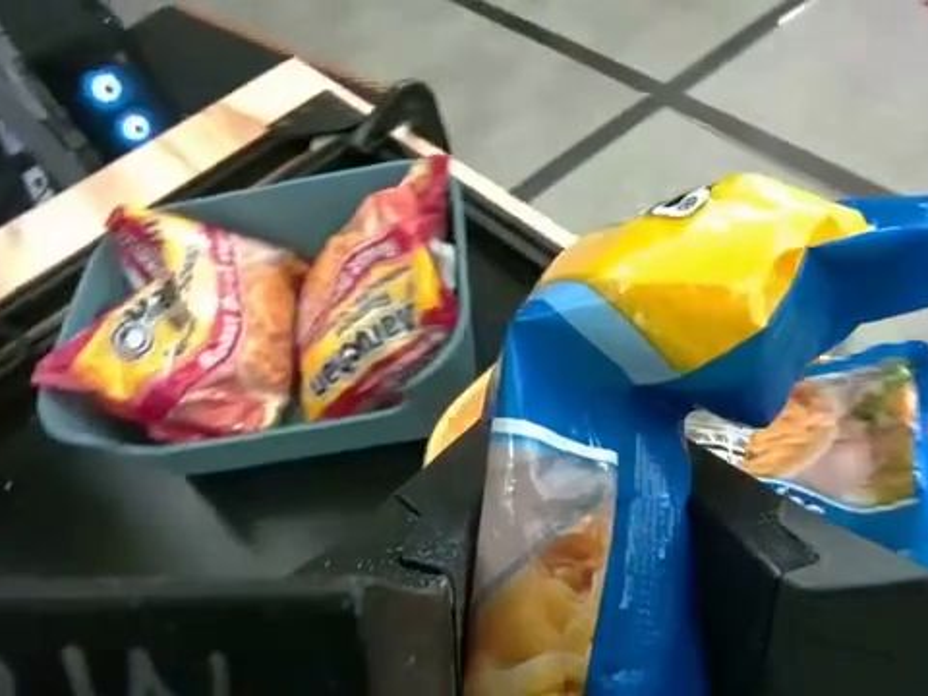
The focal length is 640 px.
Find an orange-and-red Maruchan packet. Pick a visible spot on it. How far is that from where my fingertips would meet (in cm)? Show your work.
Where the fingertips would meet: pixel (584, 451), depth ≈ 10.9 cm
Orange-and-red Maruchan packet: pixel (180, 360), depth ≈ 31.1 cm
Ahead = object depth - fingertip depth = 31.1 - 10.9 = 20.2 cm
Right of the fingertips ≈ -17.9 cm
Down from the fingertips ≈ -1.0 cm
Straight-line distance = sqrt(ahead^2 + right^2 + down^2) = sqrt(20.2^2 + (-17.9)^2 + (-1.0)^2) = 27.0 cm
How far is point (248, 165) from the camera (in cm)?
47.0
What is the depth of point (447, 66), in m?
2.021
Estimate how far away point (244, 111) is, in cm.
53.4
